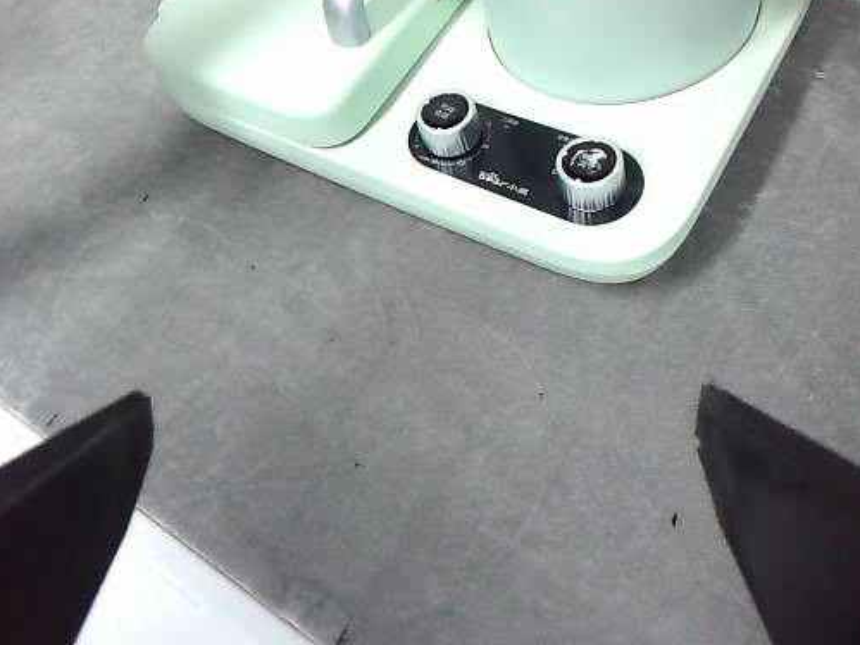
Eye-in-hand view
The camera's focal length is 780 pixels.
forward TCP travel left to the lid seen at 243,49: 36.4 cm.
the lid seen at 243,49 left or right of hand: Left.
the lid seen at 243,49 vertical displacement from end effector boresight, wrist camera: Up: 0.5 cm.
